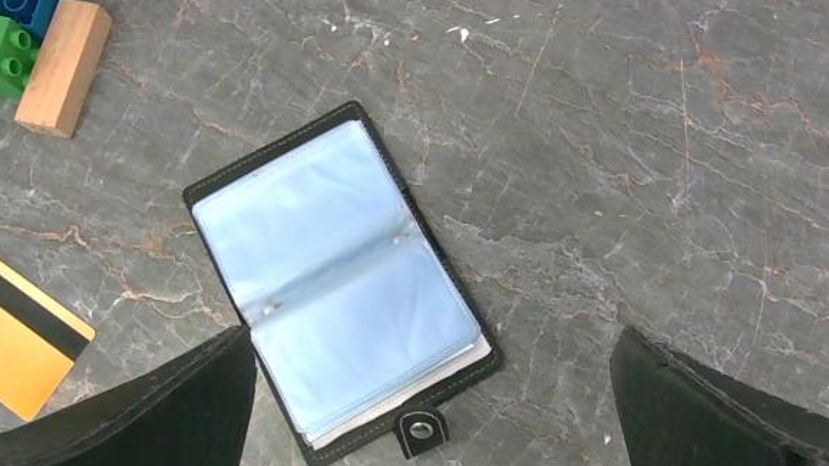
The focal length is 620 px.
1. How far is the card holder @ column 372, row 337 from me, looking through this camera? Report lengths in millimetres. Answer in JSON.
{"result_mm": 294}
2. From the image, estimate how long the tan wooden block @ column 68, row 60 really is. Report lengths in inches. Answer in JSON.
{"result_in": 3.0}
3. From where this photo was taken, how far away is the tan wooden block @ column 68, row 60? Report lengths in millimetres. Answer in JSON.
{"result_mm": 330}
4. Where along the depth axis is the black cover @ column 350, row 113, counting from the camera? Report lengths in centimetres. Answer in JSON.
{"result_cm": 32.5}
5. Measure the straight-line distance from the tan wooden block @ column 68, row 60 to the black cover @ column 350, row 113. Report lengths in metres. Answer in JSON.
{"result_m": 0.156}
